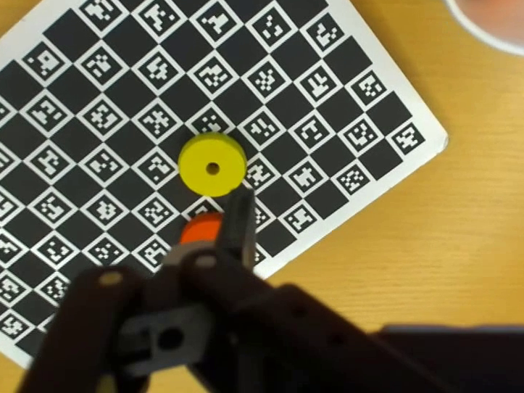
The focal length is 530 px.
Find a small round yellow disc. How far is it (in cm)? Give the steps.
Position in the image: (211, 159)
Opposite edges: (178, 164), (246, 164)
Span in the image = 246 - 178 = 68 px
Physical span: about 3.6 cm
Distance = focal length * physical span / span in the image = 530 * 3.6 / 68 = 28.1 cm
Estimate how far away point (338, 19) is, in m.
0.276
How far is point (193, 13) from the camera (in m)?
0.267
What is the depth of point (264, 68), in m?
0.282
